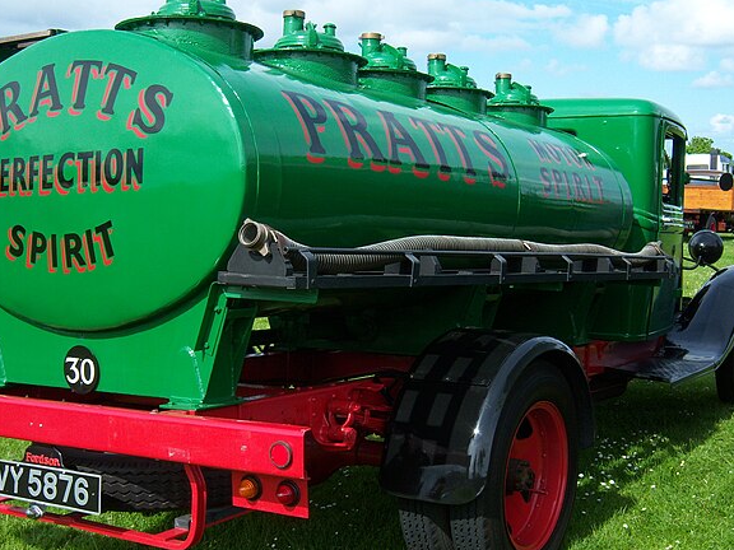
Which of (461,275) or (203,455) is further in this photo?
(461,275)

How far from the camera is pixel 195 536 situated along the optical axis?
3478 millimetres

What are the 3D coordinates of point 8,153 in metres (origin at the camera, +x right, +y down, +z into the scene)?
(-1.39, -0.47, 3.84)

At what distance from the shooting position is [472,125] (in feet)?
16.9

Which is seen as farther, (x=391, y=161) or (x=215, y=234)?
(x=391, y=161)

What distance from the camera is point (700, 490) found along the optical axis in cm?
539

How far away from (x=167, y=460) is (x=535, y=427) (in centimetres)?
186

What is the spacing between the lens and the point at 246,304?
3.53 meters

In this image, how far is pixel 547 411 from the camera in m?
4.50

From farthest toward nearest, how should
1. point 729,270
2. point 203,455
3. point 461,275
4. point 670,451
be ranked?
point 729,270, point 670,451, point 461,275, point 203,455

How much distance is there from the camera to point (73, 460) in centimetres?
388

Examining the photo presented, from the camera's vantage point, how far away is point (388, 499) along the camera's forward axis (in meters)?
5.21

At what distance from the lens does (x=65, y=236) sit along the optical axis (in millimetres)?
3696

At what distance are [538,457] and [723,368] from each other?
3657 mm

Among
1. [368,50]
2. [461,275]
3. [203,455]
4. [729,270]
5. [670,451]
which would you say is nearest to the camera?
[203,455]

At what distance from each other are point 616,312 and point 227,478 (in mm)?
3749

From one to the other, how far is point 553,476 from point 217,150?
2229 millimetres

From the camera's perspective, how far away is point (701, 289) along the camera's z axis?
8.00 m

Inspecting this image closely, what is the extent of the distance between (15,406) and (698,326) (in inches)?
211

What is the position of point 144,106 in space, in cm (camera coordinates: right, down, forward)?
(-79, -60, 354)

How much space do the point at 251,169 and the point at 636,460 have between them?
3.69 meters

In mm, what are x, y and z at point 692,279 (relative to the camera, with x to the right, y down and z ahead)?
(5747, 80, 17677)
